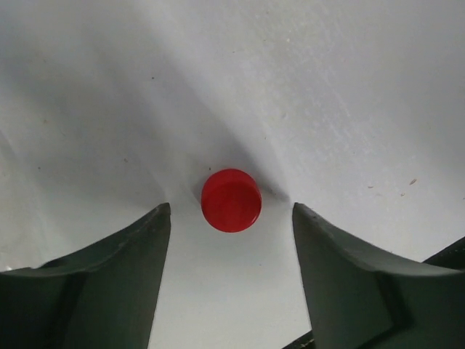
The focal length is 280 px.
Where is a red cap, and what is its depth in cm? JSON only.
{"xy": [231, 198], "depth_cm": 14.3}
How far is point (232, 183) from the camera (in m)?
0.142
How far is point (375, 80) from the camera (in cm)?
13.9
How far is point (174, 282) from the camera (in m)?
0.172
